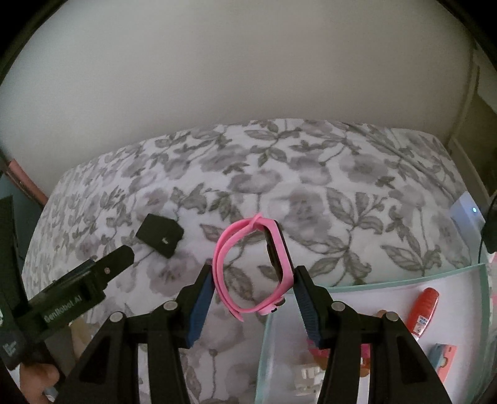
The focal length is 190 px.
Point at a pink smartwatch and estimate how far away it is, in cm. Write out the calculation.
Position in the image: (242, 227)
Edges: (234, 222), (268, 313)
Size in pixels = √((268 - 234)² + (313 - 222)²) = 97 px
True size ≈ 6.2 cm
Distance = focal length · true size / size in pixels = 190 · 6.2 / 97 = 12.1 cm
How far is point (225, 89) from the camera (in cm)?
31.1
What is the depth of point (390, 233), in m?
0.181
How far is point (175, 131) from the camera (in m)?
0.394
